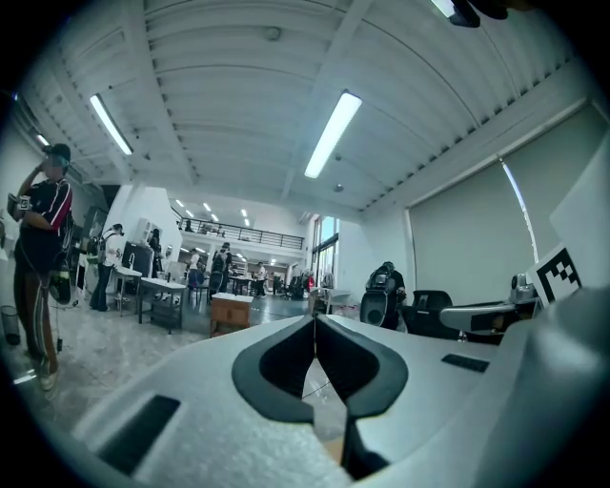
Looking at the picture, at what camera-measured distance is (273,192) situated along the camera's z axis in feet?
8.922

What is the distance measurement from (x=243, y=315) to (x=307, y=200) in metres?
2.388

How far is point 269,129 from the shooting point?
1470 mm

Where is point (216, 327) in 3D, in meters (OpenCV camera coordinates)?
(-1.415, 1.306, 1.830)

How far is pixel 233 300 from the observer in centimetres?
181.7

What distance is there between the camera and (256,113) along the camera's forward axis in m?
1.260

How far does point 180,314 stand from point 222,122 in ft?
9.384

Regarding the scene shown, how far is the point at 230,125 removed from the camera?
1.369m

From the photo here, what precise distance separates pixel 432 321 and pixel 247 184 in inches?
128.01

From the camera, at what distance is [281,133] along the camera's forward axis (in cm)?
154.5

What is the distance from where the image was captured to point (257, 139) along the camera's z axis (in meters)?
1.622

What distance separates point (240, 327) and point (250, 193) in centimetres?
235.2

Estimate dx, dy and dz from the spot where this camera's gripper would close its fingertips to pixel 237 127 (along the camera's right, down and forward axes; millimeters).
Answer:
(-891, -1520, 1303)

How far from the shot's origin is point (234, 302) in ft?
5.991

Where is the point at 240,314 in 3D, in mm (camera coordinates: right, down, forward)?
(-965, 1014, 1834)

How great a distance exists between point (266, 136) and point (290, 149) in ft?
1.192

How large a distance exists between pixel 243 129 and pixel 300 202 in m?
1.677

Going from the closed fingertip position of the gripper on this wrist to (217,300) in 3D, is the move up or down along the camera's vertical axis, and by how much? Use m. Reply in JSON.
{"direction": "down", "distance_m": 0.743}

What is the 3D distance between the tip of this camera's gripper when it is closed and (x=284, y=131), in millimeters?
2032

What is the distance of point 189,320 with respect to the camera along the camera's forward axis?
179.2 cm

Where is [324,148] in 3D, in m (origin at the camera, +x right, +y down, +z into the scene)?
(0.184, -1.063, 1.426)
